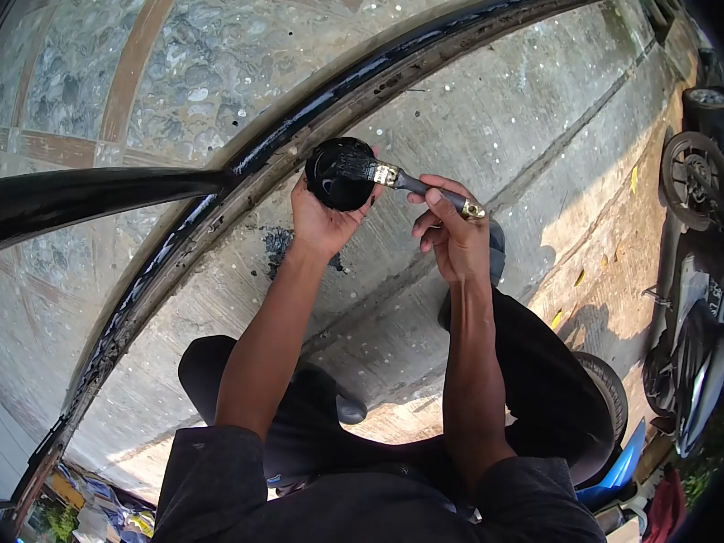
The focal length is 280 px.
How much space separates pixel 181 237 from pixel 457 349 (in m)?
0.484

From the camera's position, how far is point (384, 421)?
0.796m

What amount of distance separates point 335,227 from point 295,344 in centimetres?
15.5

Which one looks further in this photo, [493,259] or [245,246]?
[493,259]

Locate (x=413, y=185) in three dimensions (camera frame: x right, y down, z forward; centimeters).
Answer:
(5.7, -9.3, 29.2)

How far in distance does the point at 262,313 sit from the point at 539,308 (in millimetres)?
774

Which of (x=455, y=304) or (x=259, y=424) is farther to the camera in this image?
(x=455, y=304)

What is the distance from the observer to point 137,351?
1.748ft

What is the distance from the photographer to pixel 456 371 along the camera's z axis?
1.068 ft

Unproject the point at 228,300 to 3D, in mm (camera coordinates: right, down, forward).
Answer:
(-274, 63, 528)

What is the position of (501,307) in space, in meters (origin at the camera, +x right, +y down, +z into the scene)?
(0.275, 0.073, 0.498)

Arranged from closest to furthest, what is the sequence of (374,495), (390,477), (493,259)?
(374,495)
(390,477)
(493,259)

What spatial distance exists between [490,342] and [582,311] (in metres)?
0.806

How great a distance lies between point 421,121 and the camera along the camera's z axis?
1.483 ft

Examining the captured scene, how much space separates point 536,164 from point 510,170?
9.5 centimetres

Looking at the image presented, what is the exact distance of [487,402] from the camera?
296 millimetres

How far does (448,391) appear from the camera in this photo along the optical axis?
13.21 inches

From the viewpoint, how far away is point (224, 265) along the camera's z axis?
497 mm

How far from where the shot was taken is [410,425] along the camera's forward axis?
836mm

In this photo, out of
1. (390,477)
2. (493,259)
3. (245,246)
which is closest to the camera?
(390,477)

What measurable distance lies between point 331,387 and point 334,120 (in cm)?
59.9

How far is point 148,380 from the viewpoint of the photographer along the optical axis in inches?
22.92
